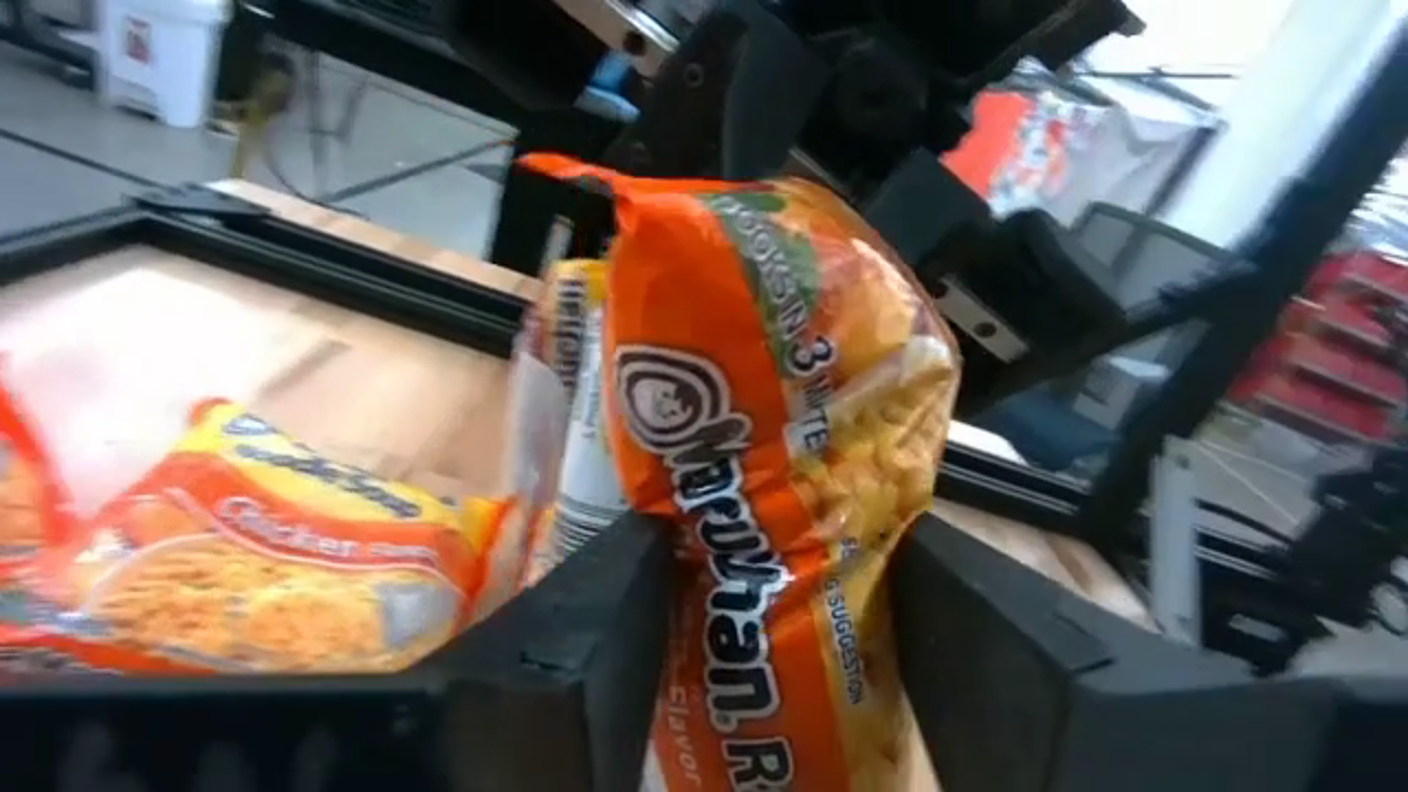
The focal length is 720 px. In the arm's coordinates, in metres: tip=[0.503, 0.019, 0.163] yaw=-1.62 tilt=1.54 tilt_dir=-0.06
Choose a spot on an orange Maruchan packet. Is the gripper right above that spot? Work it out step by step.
Orange Maruchan packet: at (784, 350)
Where the gripper would land: (775, 526)
Offset right in the picture ≈ -0.012 m
Offset up in the picture ≈ -0.011 m (measured in the arm's xy plane; from this camera angle, the point appears above the landing spot)
Picture right, in the arm's axes = (cos(yaw), sin(yaw)) = (cos(-1.62), sin(-1.62)) = (-0.049, -0.999)
Picture up, in the arm's axes = (-sin(yaw), cos(yaw)) = (0.999, -0.049)
Move = offset right * picture right + offset up * picture up = -0.012 * (-0.049, -0.999) + (-0.011) * (0.999, -0.049) = (-0.010, 0.013) m
Goal = tip + move = (0.503, 0.019) + (-0.010, 0.013) = (0.493, 0.032) m
Distance to move = sqrt((-0.010)^2 + 0.013^2) = 0.016 m
Lined up (within 0.02 m)? 0.016 < 0.02, so yes
